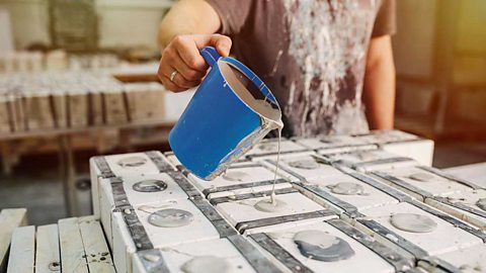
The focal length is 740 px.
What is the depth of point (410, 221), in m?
1.034
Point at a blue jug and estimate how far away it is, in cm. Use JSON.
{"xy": [221, 117], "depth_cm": 103.7}
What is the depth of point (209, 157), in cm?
106.4
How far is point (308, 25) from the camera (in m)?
1.497
